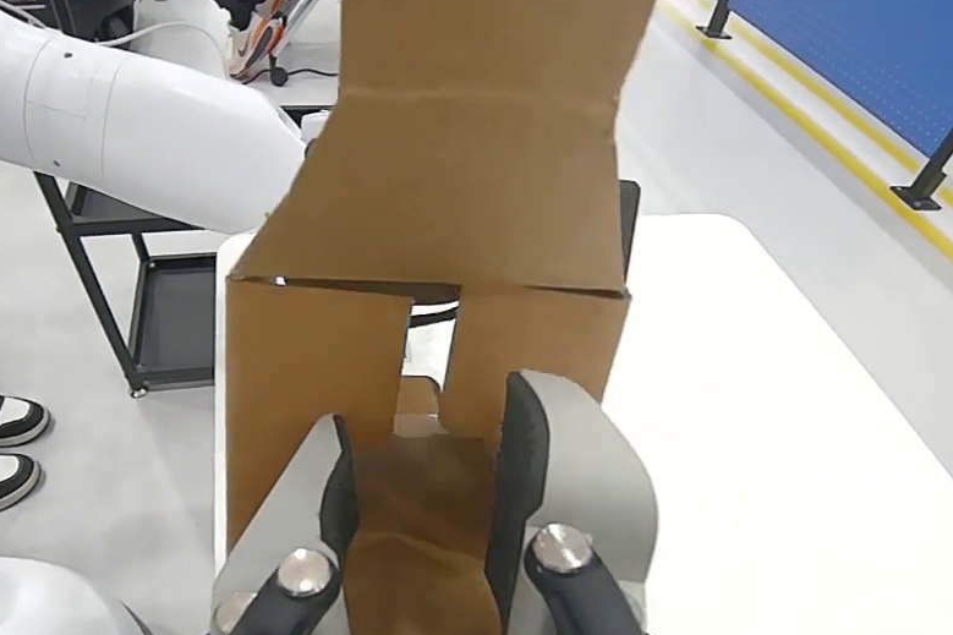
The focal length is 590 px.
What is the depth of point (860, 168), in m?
2.013
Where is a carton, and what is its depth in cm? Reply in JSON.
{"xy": [461, 165], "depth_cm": 9.8}
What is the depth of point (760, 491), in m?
0.459
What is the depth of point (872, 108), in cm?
203.9
